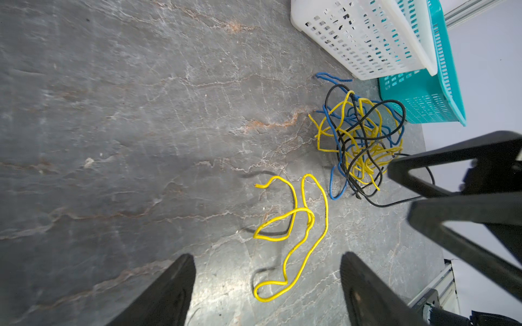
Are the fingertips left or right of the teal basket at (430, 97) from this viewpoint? left
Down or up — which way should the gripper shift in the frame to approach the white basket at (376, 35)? up
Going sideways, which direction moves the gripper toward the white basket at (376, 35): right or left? right
